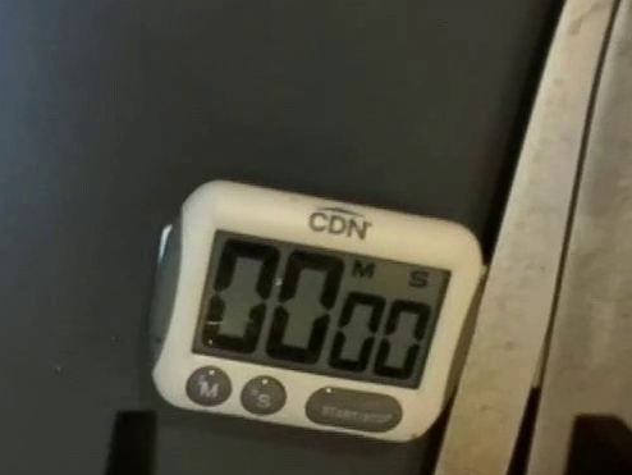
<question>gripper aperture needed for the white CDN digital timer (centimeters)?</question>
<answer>About 8 cm</answer>
